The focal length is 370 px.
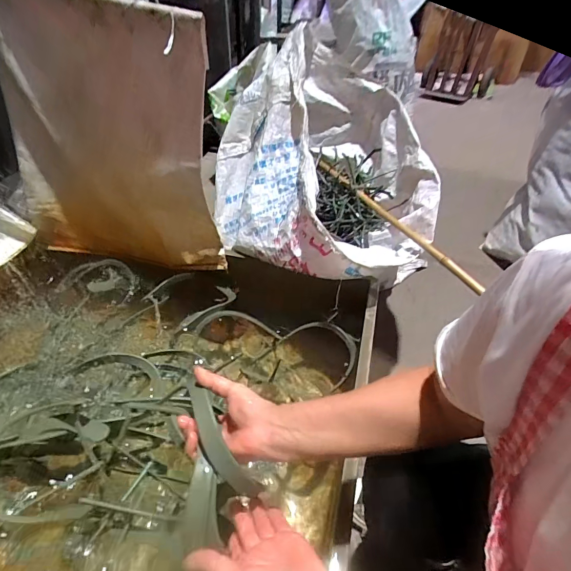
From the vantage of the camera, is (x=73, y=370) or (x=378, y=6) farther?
(x=378, y=6)

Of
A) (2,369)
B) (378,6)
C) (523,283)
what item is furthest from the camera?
(378,6)

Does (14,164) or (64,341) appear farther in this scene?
(14,164)

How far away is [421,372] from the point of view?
0.416 metres

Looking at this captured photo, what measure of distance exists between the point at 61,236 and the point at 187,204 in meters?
0.414

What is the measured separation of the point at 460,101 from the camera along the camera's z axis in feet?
7.926

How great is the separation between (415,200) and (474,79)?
215.6 centimetres

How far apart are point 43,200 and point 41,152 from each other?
121 mm

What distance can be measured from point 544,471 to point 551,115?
1.331m

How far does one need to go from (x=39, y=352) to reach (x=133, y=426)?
287 millimetres

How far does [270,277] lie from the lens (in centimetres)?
94.2

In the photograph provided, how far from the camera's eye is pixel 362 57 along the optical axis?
127.9 cm

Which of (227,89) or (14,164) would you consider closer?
(14,164)

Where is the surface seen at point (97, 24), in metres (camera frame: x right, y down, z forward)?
(-0.339, -0.469, 0.669)

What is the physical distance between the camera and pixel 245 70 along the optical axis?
4.466ft

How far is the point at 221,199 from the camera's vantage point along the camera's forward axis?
3.365ft

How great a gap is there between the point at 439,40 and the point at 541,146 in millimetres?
1647

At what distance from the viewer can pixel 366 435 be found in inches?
14.94

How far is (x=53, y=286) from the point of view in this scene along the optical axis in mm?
910

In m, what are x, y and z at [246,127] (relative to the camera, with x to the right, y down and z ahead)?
(-0.106, -0.428, 1.006)

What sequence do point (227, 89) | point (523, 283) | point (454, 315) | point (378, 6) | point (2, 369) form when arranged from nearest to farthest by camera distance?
1. point (523, 283)
2. point (2, 369)
3. point (454, 315)
4. point (378, 6)
5. point (227, 89)

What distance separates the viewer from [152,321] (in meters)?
0.830

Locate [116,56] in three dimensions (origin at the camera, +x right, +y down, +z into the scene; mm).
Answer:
(-319, -433, 702)
